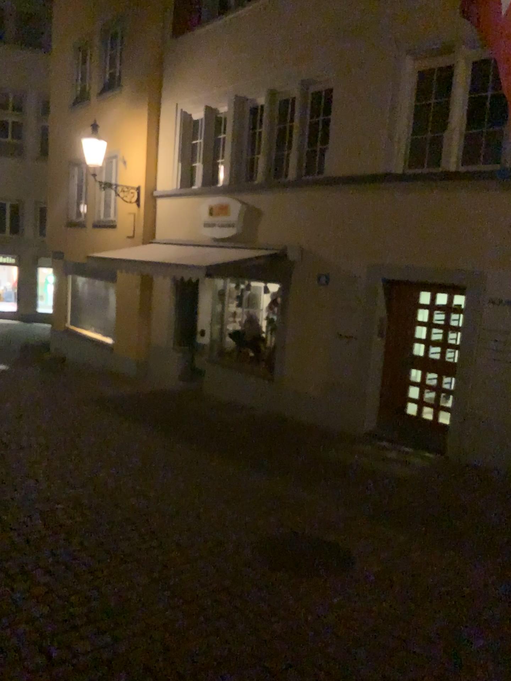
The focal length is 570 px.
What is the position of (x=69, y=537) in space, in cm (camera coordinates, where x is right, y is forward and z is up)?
(-127, 392, -140)

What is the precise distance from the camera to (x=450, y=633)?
3.12 meters

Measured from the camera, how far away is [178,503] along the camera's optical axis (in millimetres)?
4754

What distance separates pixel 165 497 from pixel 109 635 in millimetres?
2029

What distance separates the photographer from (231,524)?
4.39 metres

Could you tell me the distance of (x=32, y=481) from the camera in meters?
4.99

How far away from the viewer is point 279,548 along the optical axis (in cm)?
403

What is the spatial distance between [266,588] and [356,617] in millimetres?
560

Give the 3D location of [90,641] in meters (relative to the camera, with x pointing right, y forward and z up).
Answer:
(-0.80, 2.78, -1.50)

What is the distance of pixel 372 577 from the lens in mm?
3695

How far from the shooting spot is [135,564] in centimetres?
361

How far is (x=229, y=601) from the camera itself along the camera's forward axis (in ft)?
10.7

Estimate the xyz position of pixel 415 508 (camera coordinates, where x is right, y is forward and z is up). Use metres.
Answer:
(1.40, 5.00, -1.53)

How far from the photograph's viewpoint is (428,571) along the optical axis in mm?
3832
